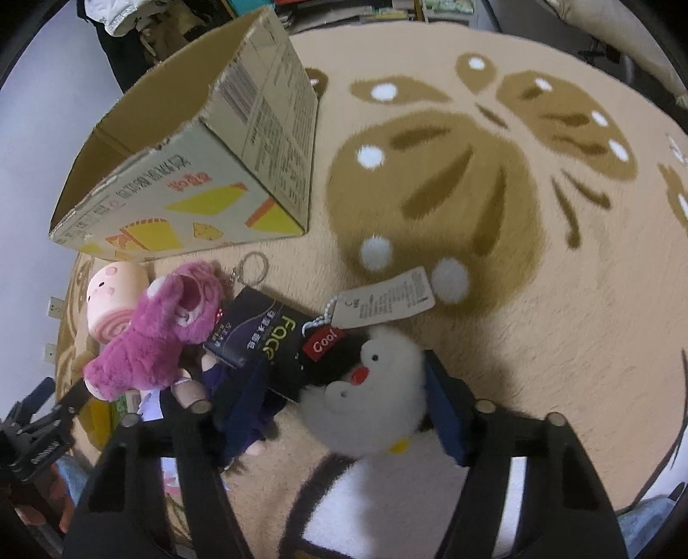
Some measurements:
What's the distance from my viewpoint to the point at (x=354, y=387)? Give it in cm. 10.1 centimetres.
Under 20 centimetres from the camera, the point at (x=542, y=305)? Yep.
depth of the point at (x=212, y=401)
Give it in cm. 7.5 centimetres.
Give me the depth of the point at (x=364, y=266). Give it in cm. 15.9 centimetres.
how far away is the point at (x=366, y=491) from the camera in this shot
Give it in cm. 12.3 centimetres.
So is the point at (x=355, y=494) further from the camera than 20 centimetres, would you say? Nope.
